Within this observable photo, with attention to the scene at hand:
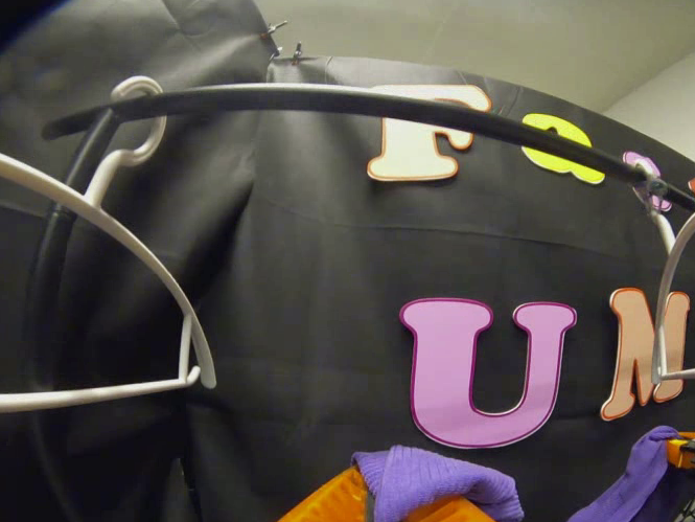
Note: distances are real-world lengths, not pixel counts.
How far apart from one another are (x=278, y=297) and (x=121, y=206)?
0.898 feet

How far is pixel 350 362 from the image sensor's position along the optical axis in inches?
18.65

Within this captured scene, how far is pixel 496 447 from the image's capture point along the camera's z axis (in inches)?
17.06

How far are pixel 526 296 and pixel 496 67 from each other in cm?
202.2

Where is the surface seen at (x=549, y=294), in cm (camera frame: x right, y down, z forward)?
(35.4, 5.7, 51.0)

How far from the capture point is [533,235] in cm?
55.0

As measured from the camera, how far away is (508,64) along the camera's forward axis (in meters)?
1.620

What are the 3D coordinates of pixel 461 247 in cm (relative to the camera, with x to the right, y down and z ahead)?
(19.3, -3.0, 54.7)

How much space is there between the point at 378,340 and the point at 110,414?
1.308 feet

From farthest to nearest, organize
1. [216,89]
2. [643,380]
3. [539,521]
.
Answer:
[643,380] → [539,521] → [216,89]

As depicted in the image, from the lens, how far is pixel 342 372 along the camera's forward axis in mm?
464

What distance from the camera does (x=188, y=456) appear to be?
0.372m

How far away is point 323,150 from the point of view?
636 mm

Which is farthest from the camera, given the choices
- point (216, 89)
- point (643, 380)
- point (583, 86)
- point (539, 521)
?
point (583, 86)

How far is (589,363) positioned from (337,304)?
476 millimetres

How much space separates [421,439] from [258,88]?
528 mm

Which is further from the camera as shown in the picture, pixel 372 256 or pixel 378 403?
pixel 372 256

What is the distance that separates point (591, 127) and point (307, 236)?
88.0 centimetres

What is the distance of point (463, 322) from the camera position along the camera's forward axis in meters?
0.500

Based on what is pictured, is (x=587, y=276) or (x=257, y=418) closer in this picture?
(x=257, y=418)

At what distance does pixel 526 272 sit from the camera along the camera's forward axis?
0.527 m

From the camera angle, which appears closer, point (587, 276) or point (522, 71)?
point (587, 276)

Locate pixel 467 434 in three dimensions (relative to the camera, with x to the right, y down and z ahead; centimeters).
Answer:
(18.9, 31.1, 44.0)
